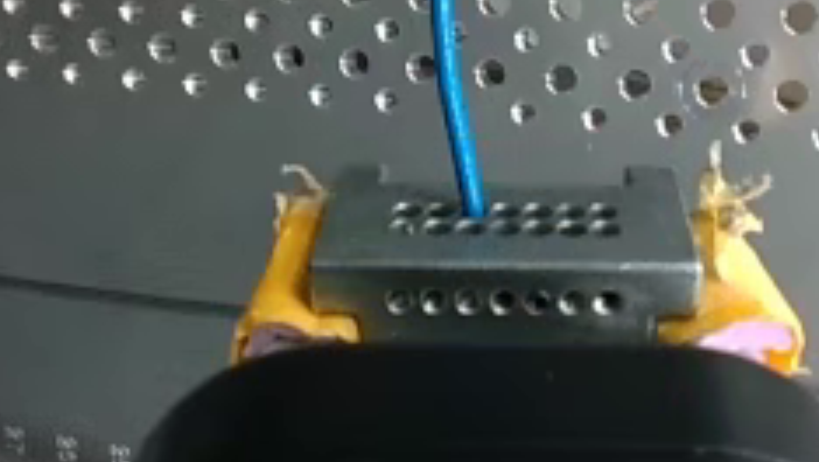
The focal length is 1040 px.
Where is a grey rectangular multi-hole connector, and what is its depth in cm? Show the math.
Location: (572, 267)
Endpoints: (316, 255), (694, 255)
Span in pixels = 694 - 316 = 378 px
Physical span ~ 4.2 cm
Depth = focal length * physical span / span in pixels = 1040 * 4.2 / 378 = 11.6 cm
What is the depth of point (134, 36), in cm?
31.2
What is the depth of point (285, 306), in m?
0.12
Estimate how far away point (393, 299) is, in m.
0.12
